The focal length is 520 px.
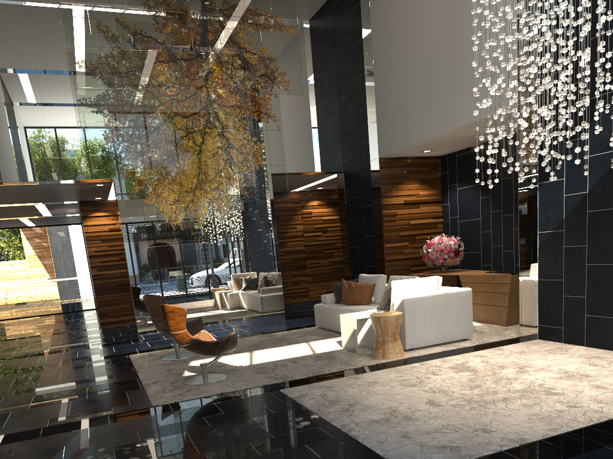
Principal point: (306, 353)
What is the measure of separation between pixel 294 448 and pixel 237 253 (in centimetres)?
669

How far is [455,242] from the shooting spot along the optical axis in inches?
343

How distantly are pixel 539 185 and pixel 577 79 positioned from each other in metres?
1.11

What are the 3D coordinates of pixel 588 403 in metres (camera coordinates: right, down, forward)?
(2.16, 0.38, 3.96)

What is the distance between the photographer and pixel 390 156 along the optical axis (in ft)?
29.7

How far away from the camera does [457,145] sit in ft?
27.9

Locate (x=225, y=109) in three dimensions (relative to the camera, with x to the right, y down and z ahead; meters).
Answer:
(-1.31, -3.94, 8.33)

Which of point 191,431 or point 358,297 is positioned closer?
point 191,431

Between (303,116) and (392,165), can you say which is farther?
(303,116)

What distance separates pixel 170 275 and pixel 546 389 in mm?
6851

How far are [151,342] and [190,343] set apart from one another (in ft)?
12.3

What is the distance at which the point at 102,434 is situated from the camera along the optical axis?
14.1ft

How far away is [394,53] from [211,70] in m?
2.91

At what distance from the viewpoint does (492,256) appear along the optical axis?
8653 millimetres

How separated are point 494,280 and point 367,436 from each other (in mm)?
4839

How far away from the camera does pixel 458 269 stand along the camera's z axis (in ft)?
31.2

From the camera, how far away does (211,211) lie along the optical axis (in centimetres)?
849

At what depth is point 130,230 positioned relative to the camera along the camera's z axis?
8.92 m

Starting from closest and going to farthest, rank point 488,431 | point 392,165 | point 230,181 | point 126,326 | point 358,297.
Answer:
point 488,431 → point 358,297 → point 230,181 → point 392,165 → point 126,326

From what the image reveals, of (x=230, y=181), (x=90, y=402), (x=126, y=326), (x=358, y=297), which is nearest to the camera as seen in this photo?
(x=90, y=402)

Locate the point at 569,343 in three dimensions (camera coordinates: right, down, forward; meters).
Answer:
(3.04, -0.12, 5.97)

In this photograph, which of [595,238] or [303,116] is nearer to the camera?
[595,238]

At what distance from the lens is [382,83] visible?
28.1 feet
